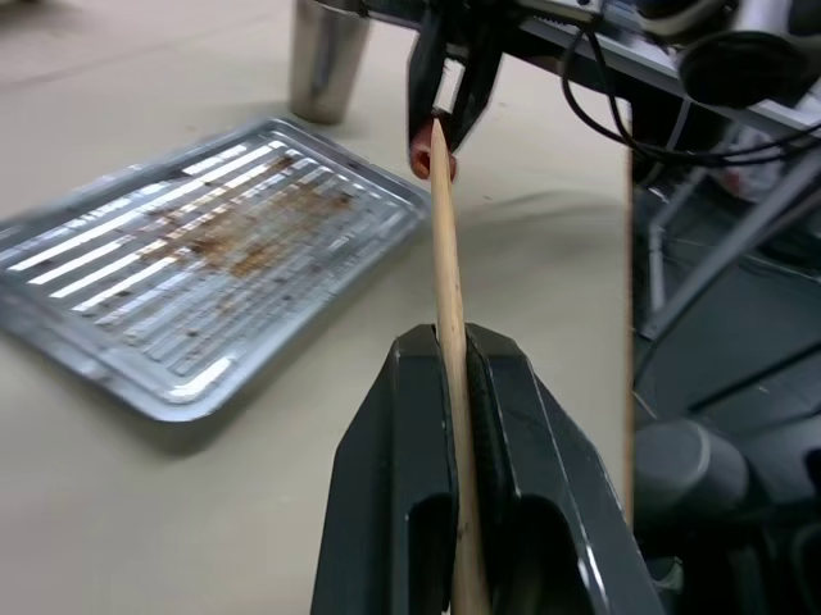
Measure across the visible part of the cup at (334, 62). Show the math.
True size ≈ 5.2 cm
Endpoints: (289, 60), (360, 64)
Size in pixels = sqrt((360 - 289)^2 + (64 - 60)^2) = 71 px
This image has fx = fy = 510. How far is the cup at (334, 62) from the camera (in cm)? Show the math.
Depth = focal length * true size / size in pixels = 510 * 5.2 / 71 = 37.4 cm
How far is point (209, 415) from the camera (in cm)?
19.3
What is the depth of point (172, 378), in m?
0.196
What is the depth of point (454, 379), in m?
0.079
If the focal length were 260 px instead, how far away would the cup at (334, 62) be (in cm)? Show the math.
Depth = focal length * true size / size in pixels = 260 * 5.2 / 71 = 19.0 cm
